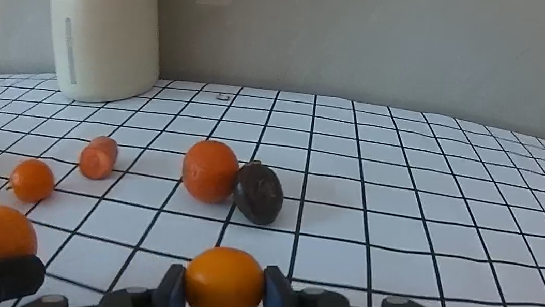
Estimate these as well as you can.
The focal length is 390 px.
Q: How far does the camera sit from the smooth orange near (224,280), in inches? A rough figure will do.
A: Roughly 5 inches from the viewpoint.
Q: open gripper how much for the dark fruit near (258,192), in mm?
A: 34 millimetres, roughly.
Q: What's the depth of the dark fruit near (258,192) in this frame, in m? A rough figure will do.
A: 0.25 metres.
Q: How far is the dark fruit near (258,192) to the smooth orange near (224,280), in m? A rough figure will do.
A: 0.13 metres or so.
